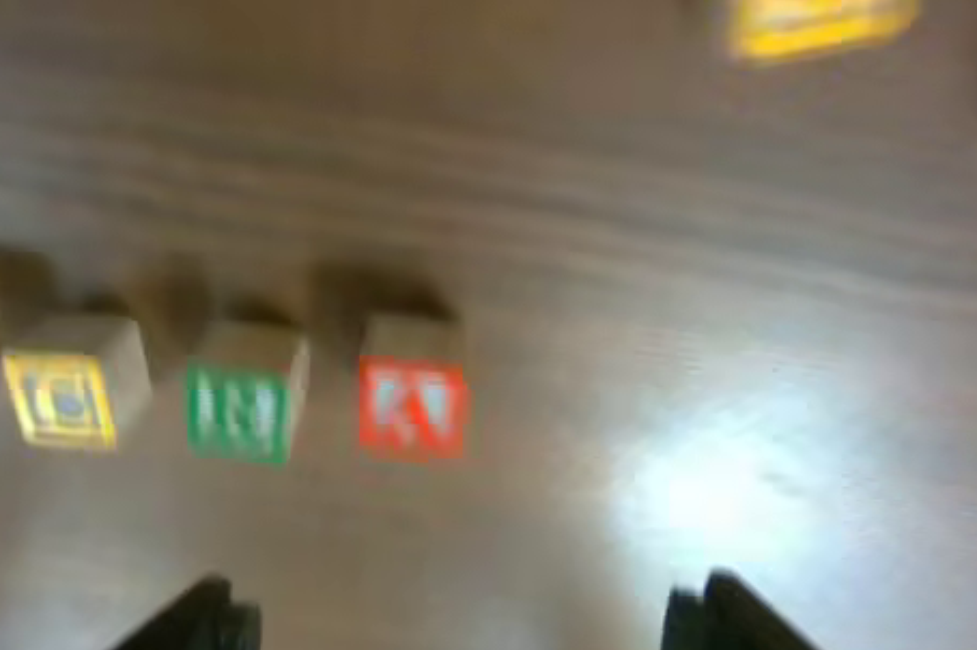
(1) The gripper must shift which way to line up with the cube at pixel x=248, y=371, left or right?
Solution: Going by the photo, left.
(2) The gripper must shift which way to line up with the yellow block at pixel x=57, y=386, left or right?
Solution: Going by the photo, left.
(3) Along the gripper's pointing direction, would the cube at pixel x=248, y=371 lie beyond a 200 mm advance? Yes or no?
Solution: No
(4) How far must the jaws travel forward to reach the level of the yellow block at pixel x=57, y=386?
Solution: It's 11.1 cm.
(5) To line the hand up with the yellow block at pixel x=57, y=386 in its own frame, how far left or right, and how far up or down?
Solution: The gripper should go 10.8 cm to the left and 2.0 cm down.
